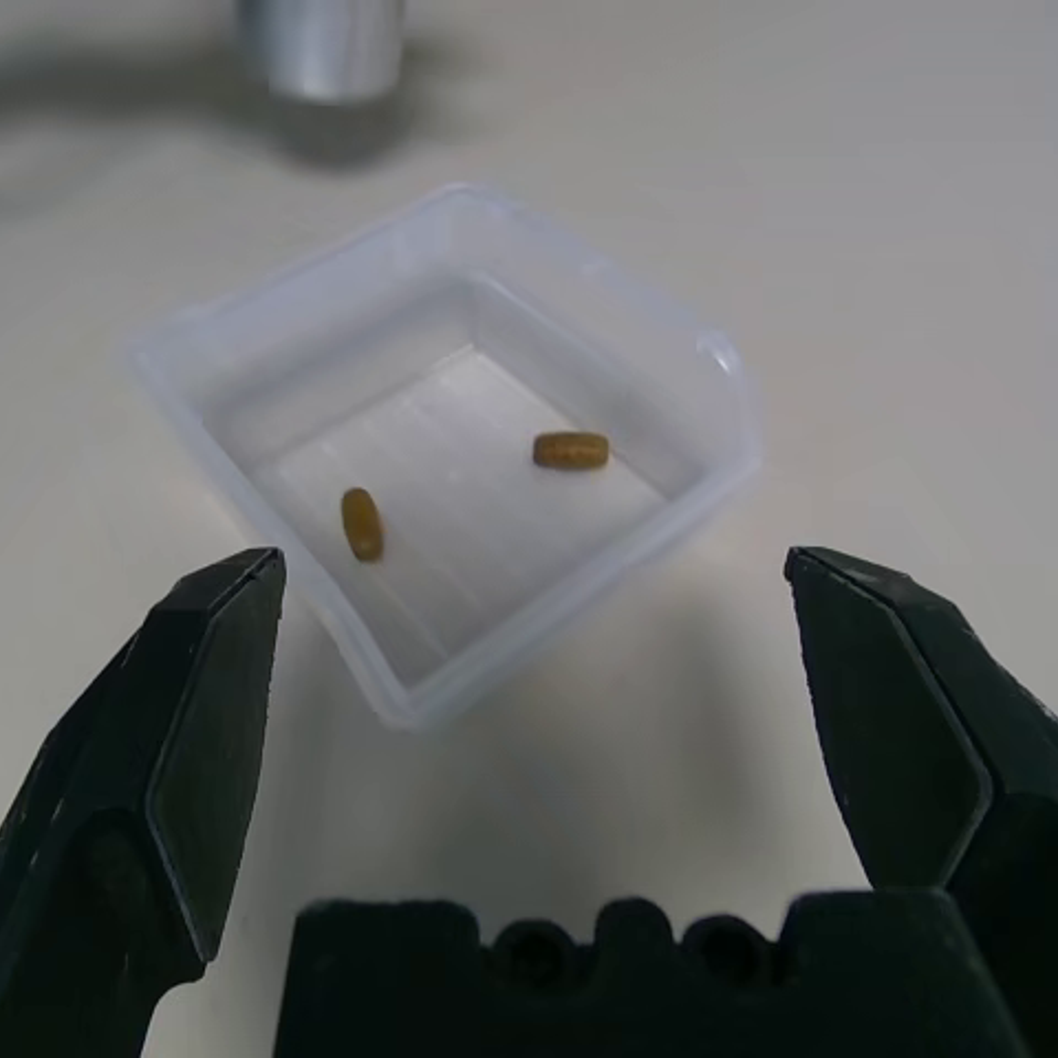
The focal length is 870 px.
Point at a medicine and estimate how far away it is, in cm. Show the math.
Location: (571, 448)
Edges: (534, 451), (609, 451)
Apparent span = 609 - 534 = 75 px
Physical span ≈ 1.8 cm
Depth = focal length · physical span / apparent span = 870 · 1.8 / 75 = 20.9 cm
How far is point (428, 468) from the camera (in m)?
0.221
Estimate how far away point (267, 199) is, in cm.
32.1
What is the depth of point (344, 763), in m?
0.172
